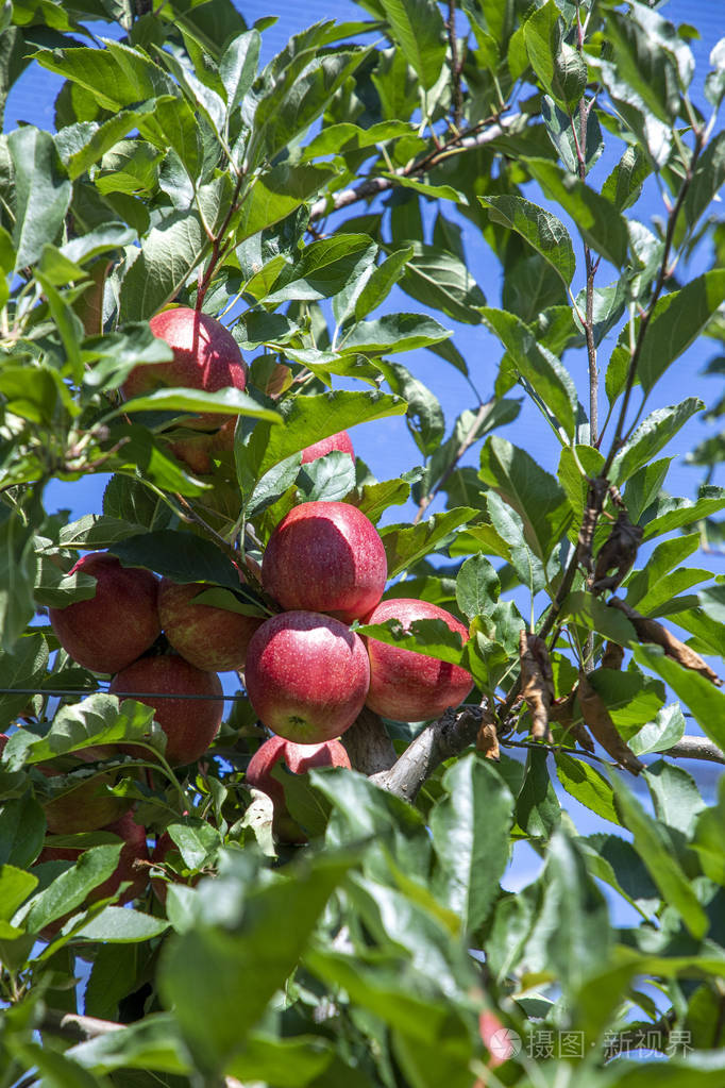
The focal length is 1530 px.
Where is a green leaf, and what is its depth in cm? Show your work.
Position in the image: (241, 953)
Endpoints: (185, 1040), (329, 853)
Size in the image = √((329 - 185)² + (1040 - 853)²) = 236 px
Real size ≈ 8.2 cm
Depth = focal length × real size / size in the image = 1530 × 8.2 / 236 = 53.2 cm
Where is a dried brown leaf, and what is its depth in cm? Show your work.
Position in the image: (536, 682)
Endpoints: (527, 631), (543, 739)
Size in the image = √((543 - 527)² + (739 - 631)²) = 109 px
Real size ≈ 5.8 cm
Depth = focal length × real size / size in the image = 1530 × 5.8 / 109 = 81.4 cm
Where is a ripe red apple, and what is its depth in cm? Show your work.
Position in the image: (306, 675)
Endpoints: (286, 613), (326, 740)
Size in the image = √((326 - 286)² + (740 - 613)²) = 133 px
Real size ≈ 7.6 cm
Depth = focal length × real size / size in the image = 1530 × 7.6 / 133 = 87.4 cm
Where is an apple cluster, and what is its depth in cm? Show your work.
Position in the image: (279, 647)
Endpoints: (152, 320), (300, 834)
Size in the image = √((300 - 152)² + (834 - 320)²) = 535 px
Real size ≈ 32.0 cm
Depth = focal length × real size / size in the image = 1530 × 32.0 / 535 = 91.5 cm
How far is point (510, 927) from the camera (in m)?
0.663
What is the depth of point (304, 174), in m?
0.842
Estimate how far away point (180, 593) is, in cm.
93.1
